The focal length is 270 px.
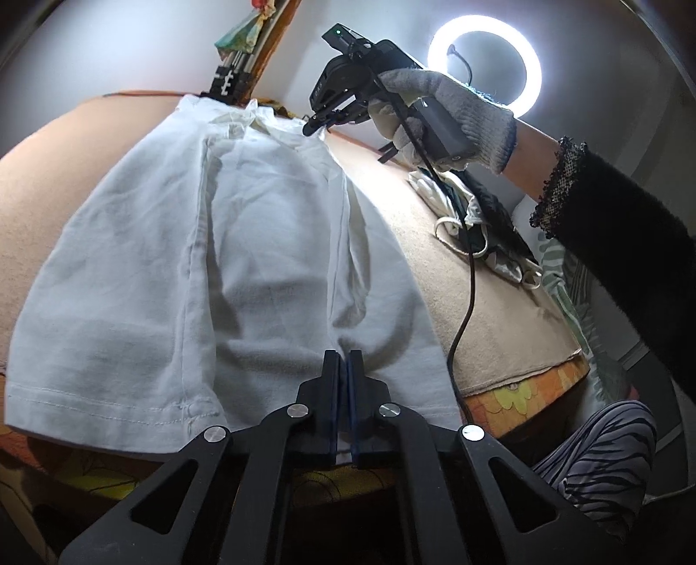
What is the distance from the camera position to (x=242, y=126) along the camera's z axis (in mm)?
266

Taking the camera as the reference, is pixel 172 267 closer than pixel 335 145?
Yes

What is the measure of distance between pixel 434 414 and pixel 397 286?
0.085 meters

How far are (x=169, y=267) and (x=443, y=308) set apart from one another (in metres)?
0.206

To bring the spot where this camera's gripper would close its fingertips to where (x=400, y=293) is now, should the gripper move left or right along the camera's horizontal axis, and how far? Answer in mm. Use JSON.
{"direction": "right", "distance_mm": 37}

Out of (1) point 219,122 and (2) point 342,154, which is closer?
(1) point 219,122

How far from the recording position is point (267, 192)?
7.97 inches

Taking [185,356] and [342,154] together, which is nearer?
[185,356]

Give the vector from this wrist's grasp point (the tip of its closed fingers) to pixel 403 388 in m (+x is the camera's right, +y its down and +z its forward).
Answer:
(0.032, 0.018, 0.000)

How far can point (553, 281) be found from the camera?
618 millimetres

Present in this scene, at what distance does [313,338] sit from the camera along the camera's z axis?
13.2 centimetres

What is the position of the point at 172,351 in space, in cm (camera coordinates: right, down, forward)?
(-6.6, 2.4, 8.6)

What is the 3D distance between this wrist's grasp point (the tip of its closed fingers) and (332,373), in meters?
0.032

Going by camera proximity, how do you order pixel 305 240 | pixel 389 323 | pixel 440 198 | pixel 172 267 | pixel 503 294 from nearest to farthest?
pixel 172 267 → pixel 389 323 → pixel 305 240 → pixel 503 294 → pixel 440 198

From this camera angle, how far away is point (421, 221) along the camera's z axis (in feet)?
1.116

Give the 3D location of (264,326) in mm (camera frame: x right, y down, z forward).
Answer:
(-37, 18, 121)

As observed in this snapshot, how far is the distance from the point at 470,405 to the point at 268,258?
164 millimetres

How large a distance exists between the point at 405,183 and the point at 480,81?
0.950ft

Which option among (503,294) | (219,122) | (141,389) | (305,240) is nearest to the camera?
(141,389)

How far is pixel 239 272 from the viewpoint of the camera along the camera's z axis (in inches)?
5.30

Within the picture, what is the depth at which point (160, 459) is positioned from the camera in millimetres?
61

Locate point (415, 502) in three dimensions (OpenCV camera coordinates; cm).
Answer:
(1.5, 4.5, 4.2)

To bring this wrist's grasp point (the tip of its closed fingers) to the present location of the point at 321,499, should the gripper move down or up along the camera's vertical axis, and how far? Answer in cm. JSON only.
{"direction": "down", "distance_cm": 5.1}

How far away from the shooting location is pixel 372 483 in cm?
9.5

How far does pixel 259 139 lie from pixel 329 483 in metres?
0.323

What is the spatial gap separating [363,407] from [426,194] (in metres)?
0.411

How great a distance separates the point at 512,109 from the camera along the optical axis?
37.6cm
